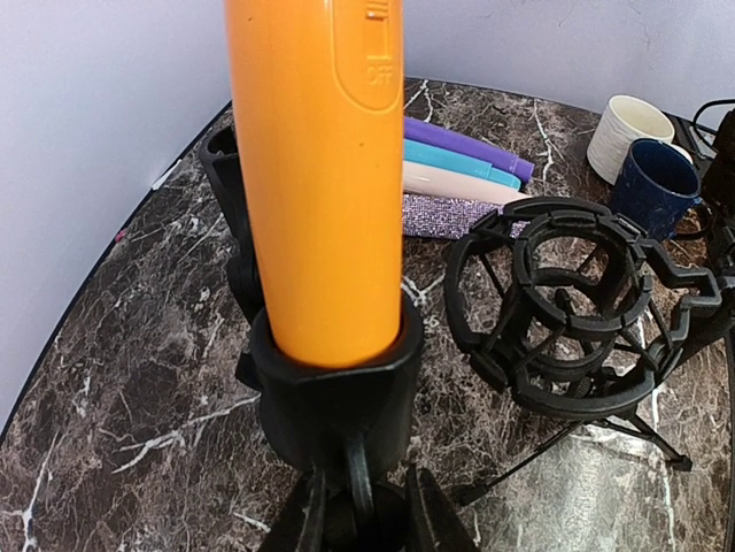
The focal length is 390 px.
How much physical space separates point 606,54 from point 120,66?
0.71m

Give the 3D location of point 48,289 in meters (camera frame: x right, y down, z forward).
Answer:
(-0.367, 0.013, 0.369)

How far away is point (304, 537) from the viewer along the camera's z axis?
0.204 feet

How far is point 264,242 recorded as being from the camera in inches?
2.72

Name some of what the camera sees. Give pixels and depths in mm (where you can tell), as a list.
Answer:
- shock mount (574, 305)
- clip (333, 391): 77 mm

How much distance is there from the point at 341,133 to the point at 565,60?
0.65 m

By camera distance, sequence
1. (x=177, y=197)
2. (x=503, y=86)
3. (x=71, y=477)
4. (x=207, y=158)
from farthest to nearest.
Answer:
(x=503, y=86) → (x=177, y=197) → (x=71, y=477) → (x=207, y=158)

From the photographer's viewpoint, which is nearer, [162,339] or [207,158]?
[207,158]

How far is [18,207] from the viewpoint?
0.31 m

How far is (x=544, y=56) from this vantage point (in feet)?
1.71

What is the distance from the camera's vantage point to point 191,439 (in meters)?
0.29

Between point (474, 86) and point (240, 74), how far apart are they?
598 mm

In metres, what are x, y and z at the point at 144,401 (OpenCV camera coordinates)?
(-0.194, 0.112, 0.310)

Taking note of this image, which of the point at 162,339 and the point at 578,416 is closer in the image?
the point at 578,416

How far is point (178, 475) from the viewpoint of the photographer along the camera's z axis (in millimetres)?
271

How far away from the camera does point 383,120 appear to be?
60 millimetres

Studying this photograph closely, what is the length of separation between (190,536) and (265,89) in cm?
31.9

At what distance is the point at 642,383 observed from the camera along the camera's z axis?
0.10 m
